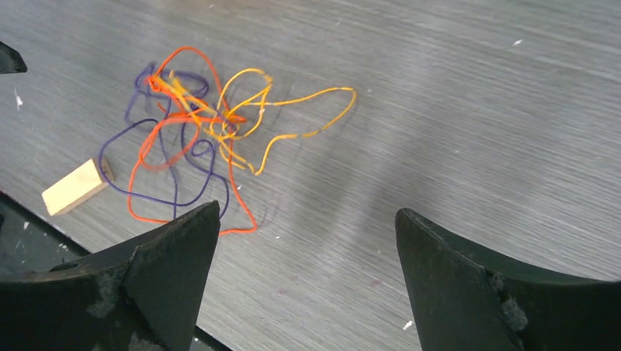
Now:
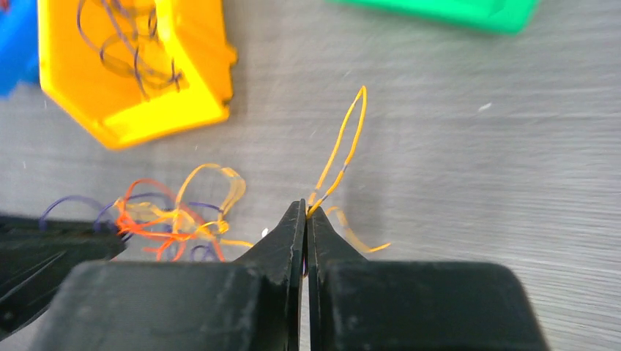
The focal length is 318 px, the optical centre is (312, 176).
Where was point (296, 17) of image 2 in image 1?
out of view
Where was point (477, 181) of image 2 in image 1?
[480, 114]
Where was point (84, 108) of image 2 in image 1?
out of view
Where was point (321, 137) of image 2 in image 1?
[345, 29]
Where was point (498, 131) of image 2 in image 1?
[519, 71]
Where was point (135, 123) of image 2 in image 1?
out of view
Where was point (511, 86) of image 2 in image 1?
[551, 28]
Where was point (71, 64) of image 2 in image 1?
out of view
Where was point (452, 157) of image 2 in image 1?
[466, 84]
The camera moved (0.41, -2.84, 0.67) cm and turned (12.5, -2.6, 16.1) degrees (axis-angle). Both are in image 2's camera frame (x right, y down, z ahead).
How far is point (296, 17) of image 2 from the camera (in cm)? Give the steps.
Same point in image 1: out of view, so can't triangulate
Estimated depth ≈ 24.5 cm
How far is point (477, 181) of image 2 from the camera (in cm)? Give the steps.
Same point in image 1: (480, 114)
Lens distortion: small
With the camera's turn undone = (480, 114) rotated by (-12.5, 2.6, -16.1) degrees = (478, 137)
Parallax in y = 137 − 181 = -44 px
Pixels from centre = 137 − 176 = -39 px
Depth = (focal length × move down − pixels from centre × move ahead) / parallax = (318 × (-2.84) − (-39) × 0.67) / (-44) = (-903.12 − (-26.13)) / (-44) = -876.99 / (-44) = 19.9 cm
